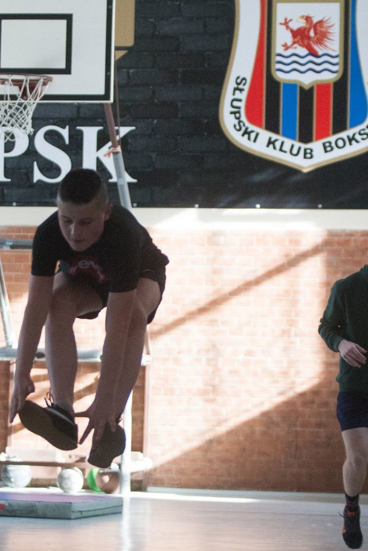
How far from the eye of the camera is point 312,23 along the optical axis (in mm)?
16026

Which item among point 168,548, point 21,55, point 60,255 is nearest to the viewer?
point 60,255

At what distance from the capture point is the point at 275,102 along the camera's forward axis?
1610cm

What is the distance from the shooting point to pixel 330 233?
51.8 feet

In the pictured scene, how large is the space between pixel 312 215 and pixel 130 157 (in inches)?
68.2

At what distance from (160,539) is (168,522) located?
1447mm

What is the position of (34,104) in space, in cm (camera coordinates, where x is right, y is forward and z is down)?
(-114, 1415, -130)

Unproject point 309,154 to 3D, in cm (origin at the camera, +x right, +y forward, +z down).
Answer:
(108, 1598, -104)

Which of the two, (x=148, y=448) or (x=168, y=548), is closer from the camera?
(x=168, y=548)

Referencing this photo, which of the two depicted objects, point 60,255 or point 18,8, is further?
point 18,8

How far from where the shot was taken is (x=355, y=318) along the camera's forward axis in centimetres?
1014

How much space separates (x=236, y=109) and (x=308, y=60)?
0.75 metres

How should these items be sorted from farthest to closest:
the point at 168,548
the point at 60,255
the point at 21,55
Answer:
the point at 21,55, the point at 168,548, the point at 60,255

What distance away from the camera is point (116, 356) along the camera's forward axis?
7.23 m

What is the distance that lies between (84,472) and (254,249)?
2.44 meters

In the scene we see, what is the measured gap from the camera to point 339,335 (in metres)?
10.3

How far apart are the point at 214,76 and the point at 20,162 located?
1925mm

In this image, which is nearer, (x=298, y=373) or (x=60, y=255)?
(x=60, y=255)

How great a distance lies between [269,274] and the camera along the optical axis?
15.9 m

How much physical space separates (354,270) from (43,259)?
847 cm

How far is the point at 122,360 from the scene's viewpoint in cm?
739

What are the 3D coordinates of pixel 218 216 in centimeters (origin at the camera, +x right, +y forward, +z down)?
(30, 1609, -51)

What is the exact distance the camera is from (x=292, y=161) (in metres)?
16.0
